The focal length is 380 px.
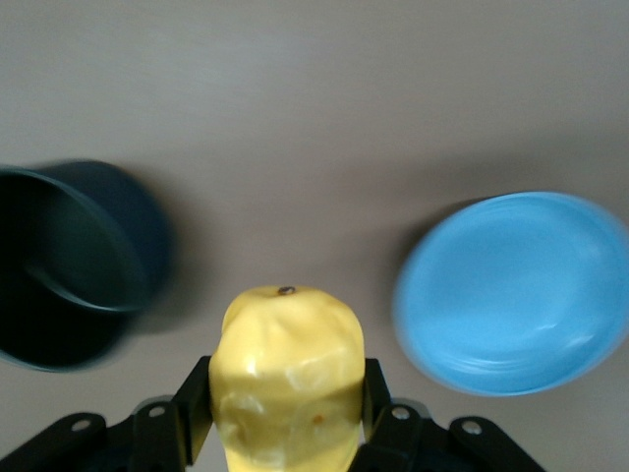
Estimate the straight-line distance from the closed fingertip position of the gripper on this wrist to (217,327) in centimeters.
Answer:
24.3

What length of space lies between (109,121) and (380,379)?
1.043 ft

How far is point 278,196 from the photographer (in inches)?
13.33

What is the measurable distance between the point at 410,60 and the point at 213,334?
0.312 m

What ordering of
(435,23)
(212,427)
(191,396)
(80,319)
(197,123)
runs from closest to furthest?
(191,396)
(435,23)
(197,123)
(80,319)
(212,427)

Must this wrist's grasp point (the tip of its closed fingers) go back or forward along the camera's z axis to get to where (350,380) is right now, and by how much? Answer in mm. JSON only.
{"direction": "back", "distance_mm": 31}

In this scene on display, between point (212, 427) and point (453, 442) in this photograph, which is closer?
point (453, 442)

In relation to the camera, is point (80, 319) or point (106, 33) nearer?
point (106, 33)

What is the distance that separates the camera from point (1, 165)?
0.347m

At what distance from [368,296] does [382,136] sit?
0.148m

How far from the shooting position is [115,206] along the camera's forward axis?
0.965ft

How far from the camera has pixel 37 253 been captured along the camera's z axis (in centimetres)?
35.6

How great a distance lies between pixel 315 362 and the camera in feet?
0.417

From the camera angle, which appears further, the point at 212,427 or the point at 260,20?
the point at 212,427

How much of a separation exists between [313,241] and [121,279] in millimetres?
186

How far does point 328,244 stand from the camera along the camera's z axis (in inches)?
13.75

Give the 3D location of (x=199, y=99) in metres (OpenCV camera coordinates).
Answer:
(-0.099, -0.115, 0.317)

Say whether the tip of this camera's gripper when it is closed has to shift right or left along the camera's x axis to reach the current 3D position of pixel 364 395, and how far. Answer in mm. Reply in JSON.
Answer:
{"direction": "right", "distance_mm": 28}

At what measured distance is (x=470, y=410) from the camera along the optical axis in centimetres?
39.7

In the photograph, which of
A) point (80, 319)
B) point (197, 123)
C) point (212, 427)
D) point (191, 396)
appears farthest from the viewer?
point (212, 427)

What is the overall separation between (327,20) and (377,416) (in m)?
0.283

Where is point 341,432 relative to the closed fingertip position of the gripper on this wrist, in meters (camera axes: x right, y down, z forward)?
(0.019, 0.009, -0.030)

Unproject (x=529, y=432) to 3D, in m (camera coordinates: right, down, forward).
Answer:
(0.226, 0.207, 0.400)

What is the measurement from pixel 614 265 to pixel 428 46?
0.796 feet

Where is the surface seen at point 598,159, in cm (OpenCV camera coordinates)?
(23.1, -6.4, 30.9)

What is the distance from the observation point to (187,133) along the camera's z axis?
1.072 ft

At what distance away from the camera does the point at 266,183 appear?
13.22 inches
